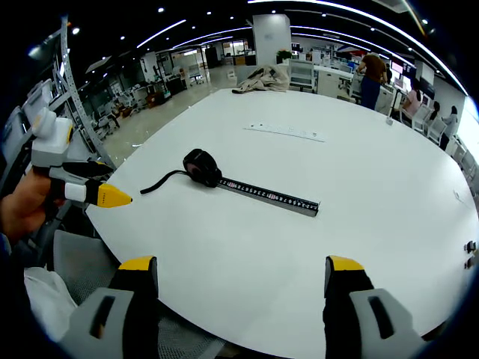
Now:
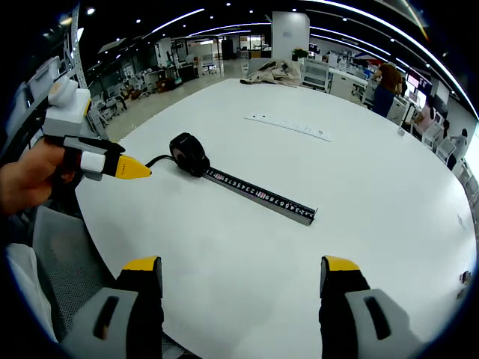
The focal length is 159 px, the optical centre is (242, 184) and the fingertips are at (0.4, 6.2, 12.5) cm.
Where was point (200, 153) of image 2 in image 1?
[213, 166]
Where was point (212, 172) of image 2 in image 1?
[225, 181]
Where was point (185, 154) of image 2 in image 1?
[200, 168]
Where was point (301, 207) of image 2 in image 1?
[307, 202]
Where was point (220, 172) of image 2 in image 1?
[232, 181]
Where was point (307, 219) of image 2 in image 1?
[312, 211]
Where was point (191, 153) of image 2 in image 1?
[205, 167]
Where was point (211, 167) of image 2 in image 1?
[223, 177]
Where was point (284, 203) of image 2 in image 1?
[292, 201]
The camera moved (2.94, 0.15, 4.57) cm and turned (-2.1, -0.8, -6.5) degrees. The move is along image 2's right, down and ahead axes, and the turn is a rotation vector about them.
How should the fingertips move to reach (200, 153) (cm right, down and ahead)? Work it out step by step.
Match in image 1: (213, 166)
Lens distortion: small
With the camera's turn undone = (213, 166) rotated by (2.1, 0.8, 6.5) degrees = (218, 157)
Shift in x = 218 - 200 = 18 px
Pixels from centre = 218 - 242 = -24 px
Depth = (focal length · move right - pixels from centre · move ahead) / shift = (159 · 2.94 - (-24) · 4.57) / 18 = (467.46 - (-109.68)) / 18 = 577.14 / 18 = 32.1 cm
Right of the camera ≈ -8.9 cm
Down from the camera ≈ -6.5 cm
Offset = (right, down, depth) - fingertips = (-8.9, -6.5, 32.1) - (0.4, 6.2, 12.5) = (-9.3, -12.7, 19.6) cm
If I closed now, would that point be between the fingertips? no
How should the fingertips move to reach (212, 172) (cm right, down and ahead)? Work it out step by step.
Match in image 1: (225, 181)
Lens distortion: small
With the camera's turn undone = (225, 181) rotated by (2.1, 0.8, 6.5) degrees = (228, 173)
Shift in x = 228 - 212 = 16 px
Pixels from centre = 228 - 242 = -14 px
Depth = (focal length · move right - pixels from centre · move ahead) / shift = (159 · 2.94 - (-14) · 4.57) / 16 = (467.46 - (-63.98)) / 16 = 531.44 / 16 = 33.2 cm
Right of the camera ≈ -6.4 cm
Down from the camera ≈ -2.6 cm
Offset = (right, down, depth) - fingertips = (-6.4, -2.6, 33.2) - (0.4, 6.2, 12.5) = (-6.8, -8.8, 20.7) cm
If I closed now, would that point be between the fingertips? no
